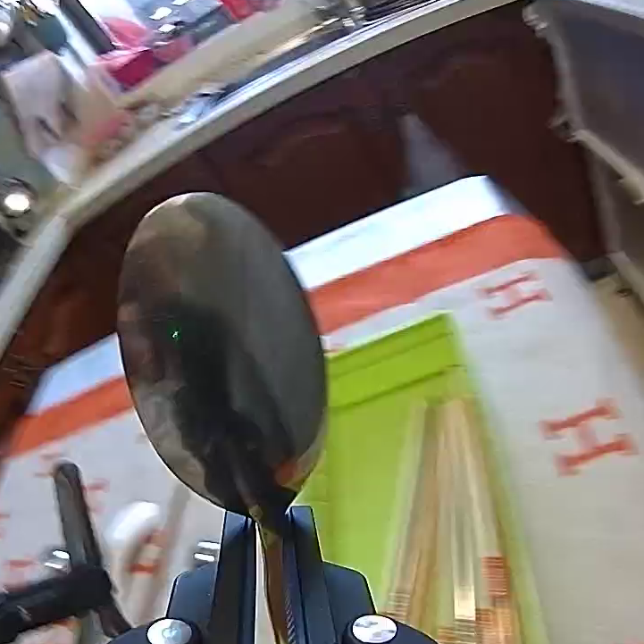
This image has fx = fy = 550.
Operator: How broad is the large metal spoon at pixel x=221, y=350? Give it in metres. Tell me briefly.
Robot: Something like 0.037 meters.
